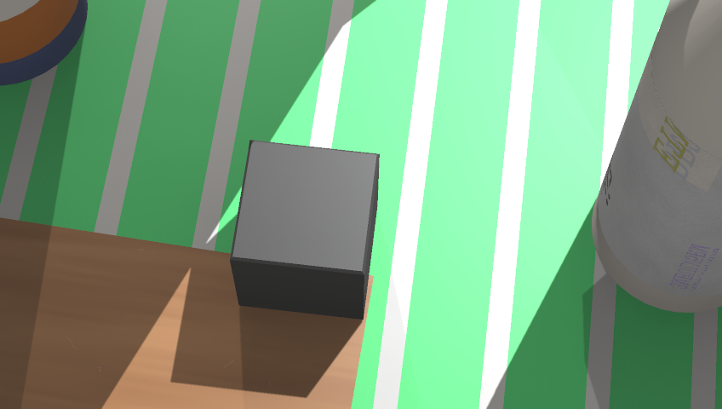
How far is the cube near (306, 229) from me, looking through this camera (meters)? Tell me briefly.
Somewhere near 0.444m.
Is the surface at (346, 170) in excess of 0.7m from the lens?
No.
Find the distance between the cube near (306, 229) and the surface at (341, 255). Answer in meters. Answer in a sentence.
I get 0.014m.
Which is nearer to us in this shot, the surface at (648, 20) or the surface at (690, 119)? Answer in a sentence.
The nearer one is the surface at (690, 119).
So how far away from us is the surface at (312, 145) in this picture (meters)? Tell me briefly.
0.502m from the camera.
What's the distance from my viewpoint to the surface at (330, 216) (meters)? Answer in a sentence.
Its depth is about 0.446m.
